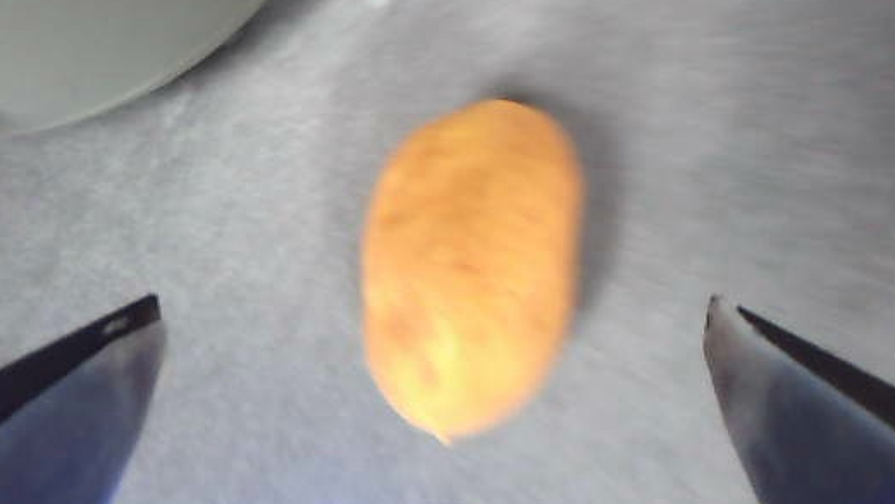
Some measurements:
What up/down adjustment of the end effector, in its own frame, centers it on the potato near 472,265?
Down 0.025 metres.
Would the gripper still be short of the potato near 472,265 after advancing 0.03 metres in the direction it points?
Yes.
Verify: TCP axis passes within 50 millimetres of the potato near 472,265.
Yes.
